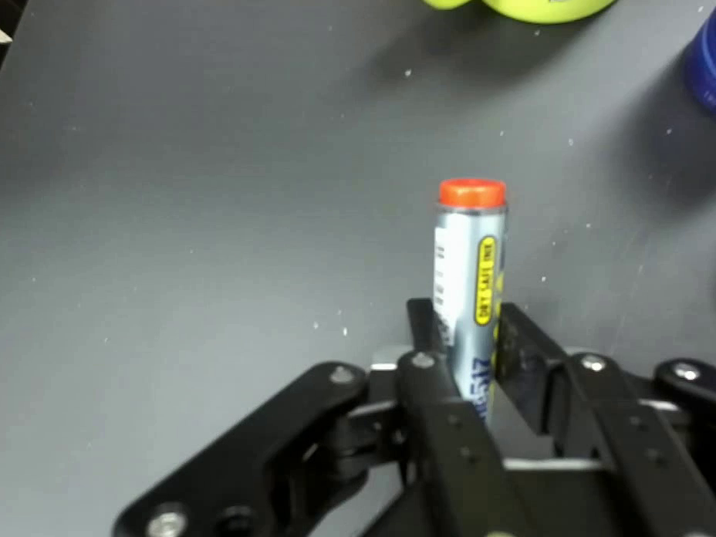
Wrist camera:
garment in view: No.
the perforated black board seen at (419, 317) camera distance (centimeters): Not found.
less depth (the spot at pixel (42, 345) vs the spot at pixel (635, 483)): spot at pixel (635, 483)
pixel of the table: (218, 264)
